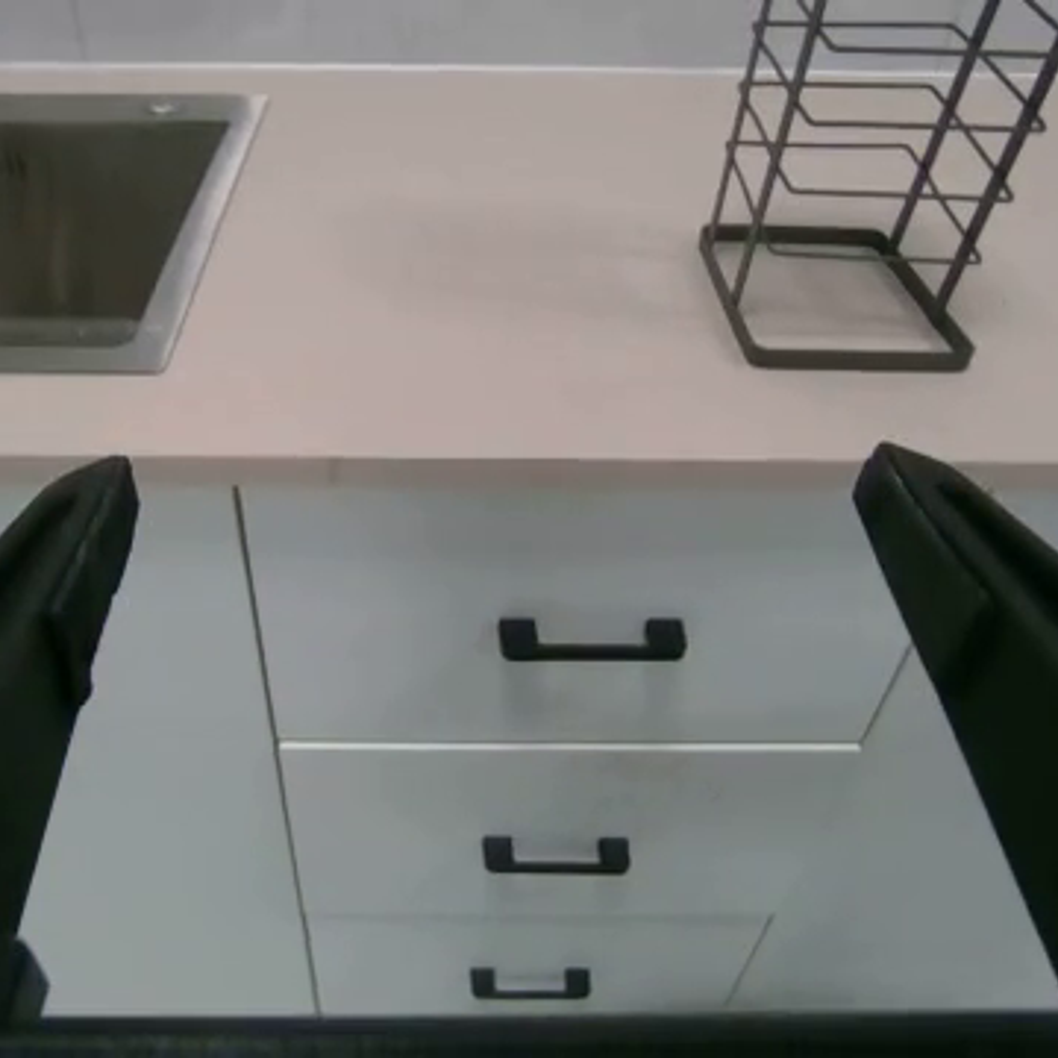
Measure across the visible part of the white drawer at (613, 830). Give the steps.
Real size ~ 36.6 cm
Endpoints: (291, 829), (818, 832)
Size in pixels = sqrt((818 - 291)**2 + (832 - 829)**2) = 527 px
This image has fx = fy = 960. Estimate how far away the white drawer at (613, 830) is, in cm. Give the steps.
Depth = focal length * real size / size in pixels = 960 * 36.6 / 527 = 66.7 cm
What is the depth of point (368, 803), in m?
0.640
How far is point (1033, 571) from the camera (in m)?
0.101
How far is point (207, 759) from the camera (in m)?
0.605
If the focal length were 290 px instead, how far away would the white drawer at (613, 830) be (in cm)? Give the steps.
Depth = focal length * real size / size in pixels = 290 * 36.6 / 527 = 20.1 cm
